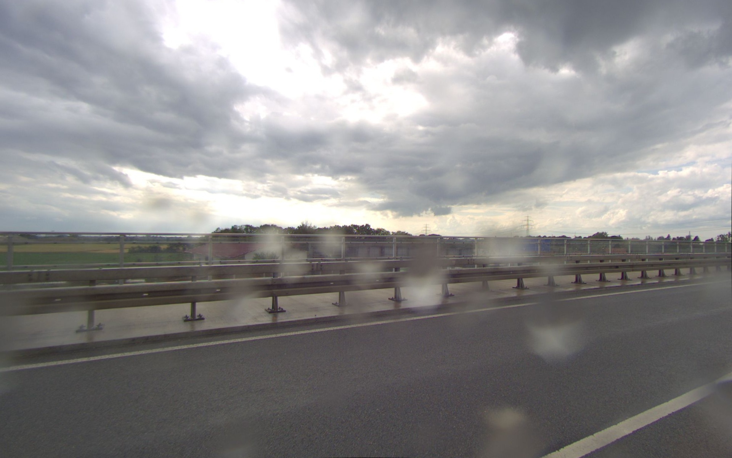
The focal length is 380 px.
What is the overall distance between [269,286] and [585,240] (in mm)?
16035

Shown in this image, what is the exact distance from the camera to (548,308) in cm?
745

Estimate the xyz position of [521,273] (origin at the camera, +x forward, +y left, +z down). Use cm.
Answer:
(967, -394, 103)

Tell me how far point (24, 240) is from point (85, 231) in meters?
0.98

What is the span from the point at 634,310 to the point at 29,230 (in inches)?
470

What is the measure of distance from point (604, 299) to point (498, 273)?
2.30m

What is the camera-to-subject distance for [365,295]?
7870mm

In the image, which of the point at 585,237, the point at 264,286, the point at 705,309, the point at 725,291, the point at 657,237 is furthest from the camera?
the point at 657,237

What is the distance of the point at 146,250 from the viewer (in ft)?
27.5

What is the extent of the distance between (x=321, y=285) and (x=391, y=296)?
1783mm

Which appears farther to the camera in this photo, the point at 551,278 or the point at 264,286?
the point at 551,278

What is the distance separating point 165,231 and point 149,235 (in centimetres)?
33

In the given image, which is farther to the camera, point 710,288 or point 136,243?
point 710,288

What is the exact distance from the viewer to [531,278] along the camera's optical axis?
11431 mm

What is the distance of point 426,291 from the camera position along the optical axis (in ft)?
28.1

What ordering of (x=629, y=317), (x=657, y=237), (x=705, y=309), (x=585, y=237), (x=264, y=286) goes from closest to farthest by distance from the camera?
(x=264, y=286) < (x=629, y=317) < (x=705, y=309) < (x=585, y=237) < (x=657, y=237)

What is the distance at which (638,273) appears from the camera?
44.1 feet

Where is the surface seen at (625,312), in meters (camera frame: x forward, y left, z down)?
(7.32, -5.00, 1.51)

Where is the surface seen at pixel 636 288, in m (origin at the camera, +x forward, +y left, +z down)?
(10.14, -7.22, 1.48)

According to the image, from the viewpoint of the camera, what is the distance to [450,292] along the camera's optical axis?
8.66 metres

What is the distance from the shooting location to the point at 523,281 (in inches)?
423

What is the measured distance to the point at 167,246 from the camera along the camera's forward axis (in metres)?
8.61

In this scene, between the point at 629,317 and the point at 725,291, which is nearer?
the point at 629,317
